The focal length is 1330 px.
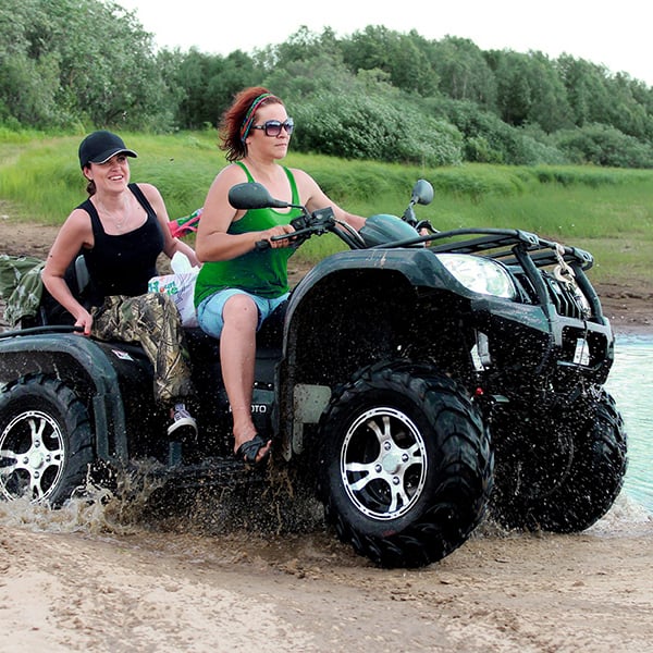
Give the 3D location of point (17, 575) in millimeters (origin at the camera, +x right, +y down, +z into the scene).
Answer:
(-1009, 813, 4340)

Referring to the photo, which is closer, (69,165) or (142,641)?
(142,641)

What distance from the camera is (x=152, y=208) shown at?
6.33 m

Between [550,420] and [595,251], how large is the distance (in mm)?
14636

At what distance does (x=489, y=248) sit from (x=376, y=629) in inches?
70.3

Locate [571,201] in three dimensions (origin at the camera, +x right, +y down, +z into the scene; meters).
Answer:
(4.78, -2.43, 25.86)

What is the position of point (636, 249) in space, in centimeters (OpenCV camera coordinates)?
(464, -115, 1988)

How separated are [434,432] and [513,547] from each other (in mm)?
1238

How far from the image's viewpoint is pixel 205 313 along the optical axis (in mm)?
5500

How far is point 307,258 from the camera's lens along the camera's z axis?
1562cm

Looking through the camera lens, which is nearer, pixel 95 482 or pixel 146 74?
pixel 95 482

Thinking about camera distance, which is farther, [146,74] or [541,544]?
[146,74]

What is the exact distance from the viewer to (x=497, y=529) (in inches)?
235

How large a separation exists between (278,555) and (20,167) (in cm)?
1789

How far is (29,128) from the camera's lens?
32.6 m

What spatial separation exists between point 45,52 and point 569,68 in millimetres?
20624

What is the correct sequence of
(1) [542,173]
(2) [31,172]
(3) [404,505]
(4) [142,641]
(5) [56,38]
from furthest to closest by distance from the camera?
(5) [56,38], (1) [542,173], (2) [31,172], (3) [404,505], (4) [142,641]

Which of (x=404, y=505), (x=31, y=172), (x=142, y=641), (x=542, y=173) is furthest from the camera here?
(x=542, y=173)

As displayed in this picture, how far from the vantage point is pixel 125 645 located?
374cm

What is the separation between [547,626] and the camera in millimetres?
4078

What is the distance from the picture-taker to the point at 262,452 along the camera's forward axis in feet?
17.1

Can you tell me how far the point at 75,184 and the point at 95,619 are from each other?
56.4 feet

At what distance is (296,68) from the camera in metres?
40.0
